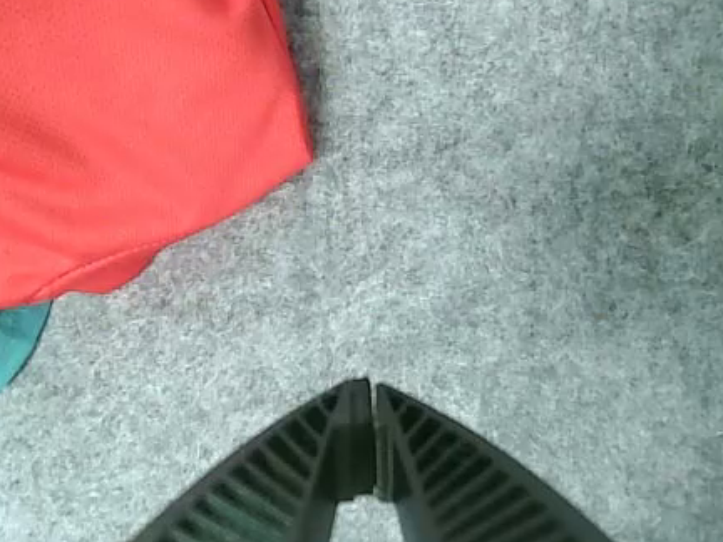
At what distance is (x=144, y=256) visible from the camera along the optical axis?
0.228 m

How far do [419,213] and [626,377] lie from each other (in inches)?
2.94

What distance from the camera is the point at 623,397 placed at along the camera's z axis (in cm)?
20.6

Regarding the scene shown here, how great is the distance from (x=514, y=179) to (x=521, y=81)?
0.028 metres

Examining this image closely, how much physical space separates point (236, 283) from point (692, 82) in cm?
14.3

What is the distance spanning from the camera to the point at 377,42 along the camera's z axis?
22.1 cm

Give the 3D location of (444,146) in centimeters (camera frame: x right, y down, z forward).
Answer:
(2.4, -3.6, 21.7)

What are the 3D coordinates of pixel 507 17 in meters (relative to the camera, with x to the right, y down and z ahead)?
(0.042, -0.072, 0.213)

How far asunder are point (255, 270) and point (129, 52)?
7.2cm

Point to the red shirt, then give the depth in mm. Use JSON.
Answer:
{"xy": [69, 84], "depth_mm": 186}

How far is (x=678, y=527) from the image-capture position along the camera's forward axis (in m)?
0.203

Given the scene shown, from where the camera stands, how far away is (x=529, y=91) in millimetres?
212

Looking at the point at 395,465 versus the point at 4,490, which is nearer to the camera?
the point at 395,465

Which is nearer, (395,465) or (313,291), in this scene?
(395,465)

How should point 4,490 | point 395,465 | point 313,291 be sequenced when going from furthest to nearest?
1. point 4,490
2. point 313,291
3. point 395,465

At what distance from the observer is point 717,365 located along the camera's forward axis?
20.2 cm

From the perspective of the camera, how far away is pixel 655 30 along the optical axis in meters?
0.205

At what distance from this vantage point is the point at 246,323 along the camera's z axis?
0.754 ft
